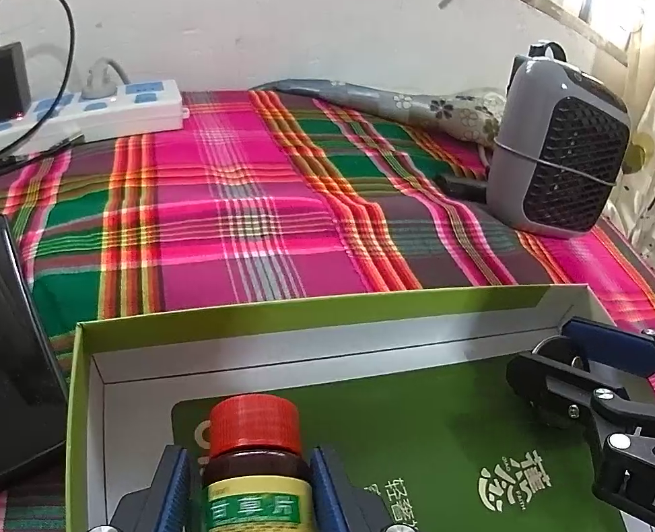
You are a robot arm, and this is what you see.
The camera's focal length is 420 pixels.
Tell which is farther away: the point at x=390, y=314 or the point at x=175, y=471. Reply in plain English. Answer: For the point at x=390, y=314 versus the point at x=175, y=471, the deeper object is the point at x=390, y=314.
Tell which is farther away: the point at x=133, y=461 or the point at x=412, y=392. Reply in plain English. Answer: For the point at x=133, y=461 versus the point at x=412, y=392, the deeper object is the point at x=412, y=392.
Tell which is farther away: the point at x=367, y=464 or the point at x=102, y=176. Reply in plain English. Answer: For the point at x=367, y=464 versus the point at x=102, y=176, the deeper object is the point at x=102, y=176.
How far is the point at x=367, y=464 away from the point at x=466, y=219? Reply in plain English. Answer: The segment joining the point at x=367, y=464 and the point at x=466, y=219 has a length of 19.2 cm.
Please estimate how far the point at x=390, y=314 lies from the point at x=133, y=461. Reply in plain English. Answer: The estimated distance from the point at x=133, y=461 to the point at x=390, y=314 is 10.8 cm.
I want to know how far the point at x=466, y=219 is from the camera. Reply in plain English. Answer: The distance between the lens and the point at x=466, y=219 is 27.5 cm.
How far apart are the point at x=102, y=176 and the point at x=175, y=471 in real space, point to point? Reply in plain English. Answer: In the real scene, the point at x=102, y=176 and the point at x=175, y=471 are separated by 21.8 cm, point to point.
